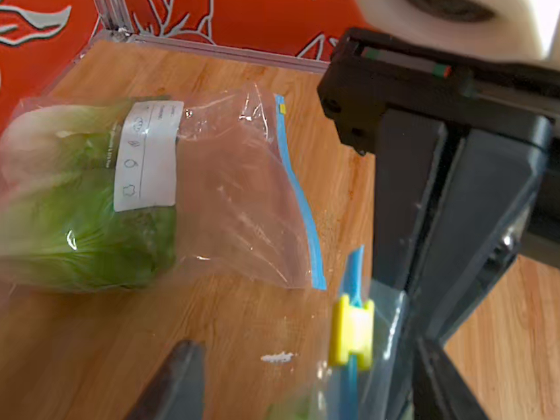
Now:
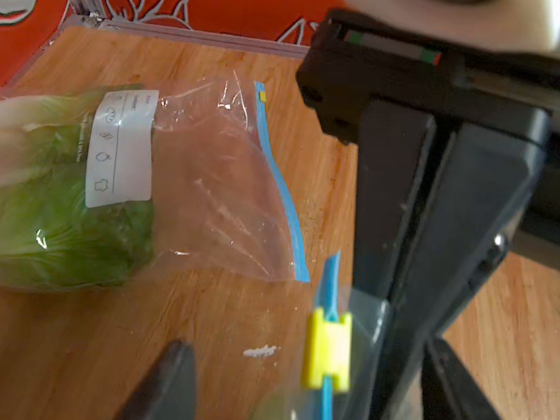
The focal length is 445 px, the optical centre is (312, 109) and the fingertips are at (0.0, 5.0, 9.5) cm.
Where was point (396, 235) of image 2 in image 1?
[411, 231]
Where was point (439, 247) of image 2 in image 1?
[450, 242]
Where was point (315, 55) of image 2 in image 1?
[334, 70]
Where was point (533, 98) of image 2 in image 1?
[536, 106]
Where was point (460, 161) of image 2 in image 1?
[469, 163]
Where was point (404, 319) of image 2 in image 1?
[419, 309]
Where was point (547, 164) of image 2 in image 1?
[550, 167]
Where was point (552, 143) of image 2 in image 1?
[554, 147]
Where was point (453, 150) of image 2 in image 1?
[462, 154]
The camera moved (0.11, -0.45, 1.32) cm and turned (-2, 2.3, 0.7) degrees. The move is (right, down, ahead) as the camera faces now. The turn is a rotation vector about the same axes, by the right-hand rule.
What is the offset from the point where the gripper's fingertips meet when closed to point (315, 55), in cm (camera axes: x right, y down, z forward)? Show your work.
In image 1: (334, 70)
Lens distortion: small
Corrected for the turn = (334, 70) rotated by (2, -2.3, -0.7) degrees = (316, 54)
Shift in x = 316 - 315 = 1 px, too small to triangulate
Estimated depth ≈ 14.7 cm
Right of the camera ≈ 0.1 cm
Down from the camera ≈ -1.6 cm
Offset = (right, down, depth) - fingertips = (0.1, -1.6, 14.7) - (0.0, 5.0, 9.5) = (0.1, -6.6, 5.2) cm
Between the fingers? no
